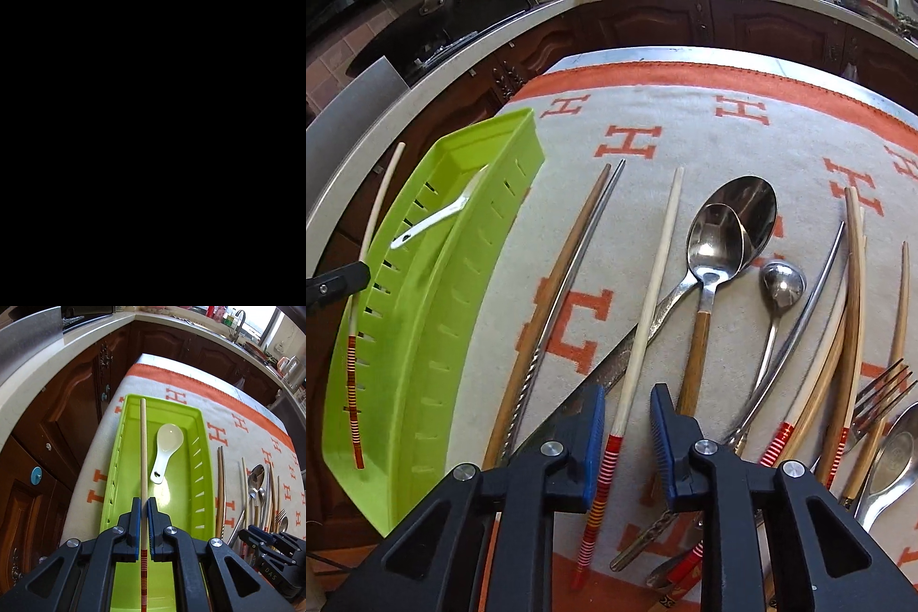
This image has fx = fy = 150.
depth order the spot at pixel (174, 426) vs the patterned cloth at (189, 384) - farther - The patterned cloth at (189, 384).
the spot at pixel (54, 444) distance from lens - 10.6 inches.
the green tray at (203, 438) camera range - 7.6 inches.
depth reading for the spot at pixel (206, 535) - 5.4 inches.
